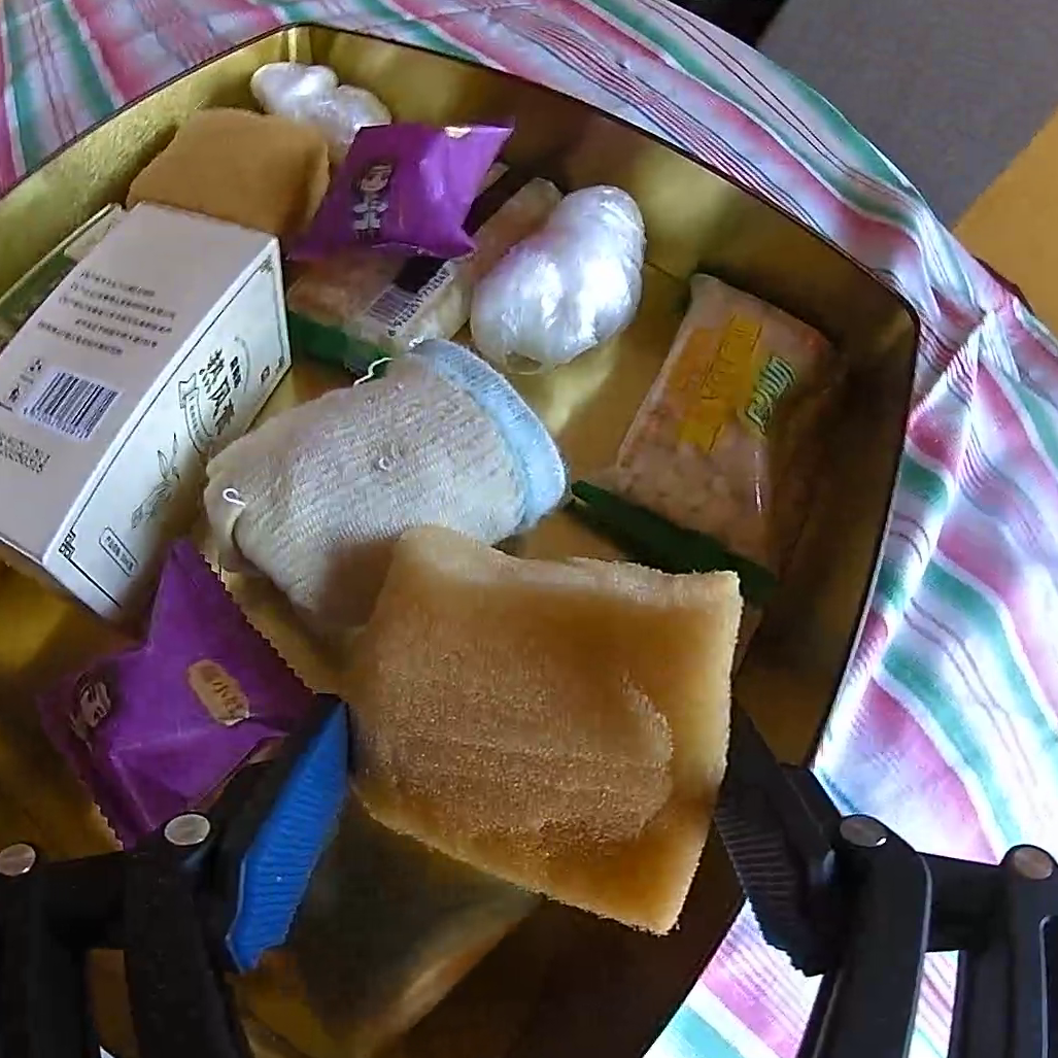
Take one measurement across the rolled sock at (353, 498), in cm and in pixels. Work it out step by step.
Real span ≈ 7.8 cm
Endpoints: (228, 569), (524, 403)
Span in the image = √((524 − 228)² + (569 − 403)²) = 339 px
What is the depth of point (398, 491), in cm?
12.8
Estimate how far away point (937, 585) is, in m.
0.20
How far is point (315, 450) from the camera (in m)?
0.13
